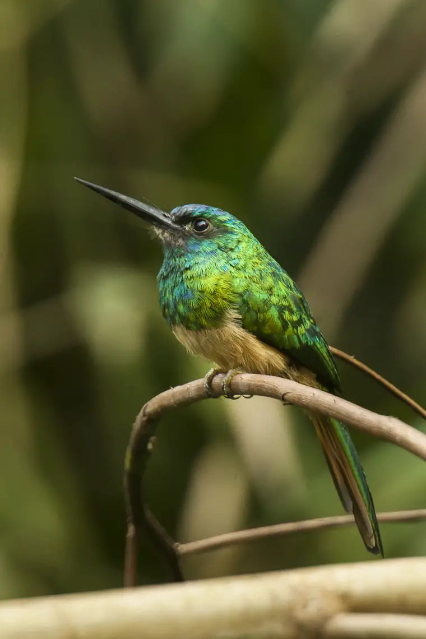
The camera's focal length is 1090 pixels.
Question: Distance from camera: which is greater, the surface at (246,356) or the surface at (47,304)?
Answer: the surface at (47,304)

Question: How far off is the perched bird near (249,323) from whoever took this picture?
Answer: around 44.3 cm

Question: What depth does the camera see the surface at (51,481) at?
Answer: around 57.0 cm

Question: How far away from the viewer does the surface at (235,151) sit?
Answer: around 54.9 cm

Question: Between the surface at (235,151) and the perched bird near (249,323), what's the distance?
Answer: around 13.7 cm

